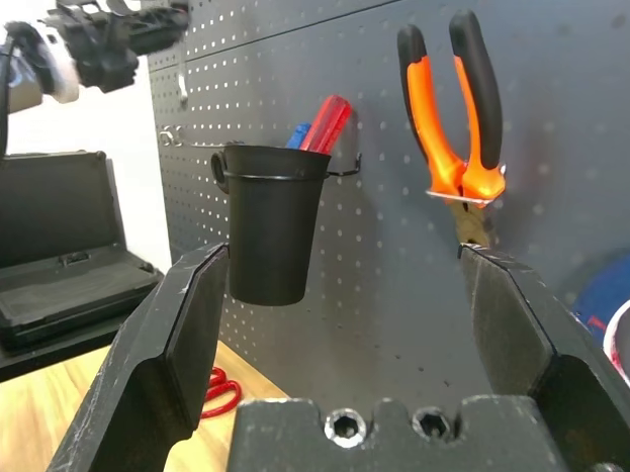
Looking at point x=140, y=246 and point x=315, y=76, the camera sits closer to point x=315, y=76.
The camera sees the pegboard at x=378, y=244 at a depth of 335 mm.
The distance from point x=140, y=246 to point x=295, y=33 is 1137 mm.
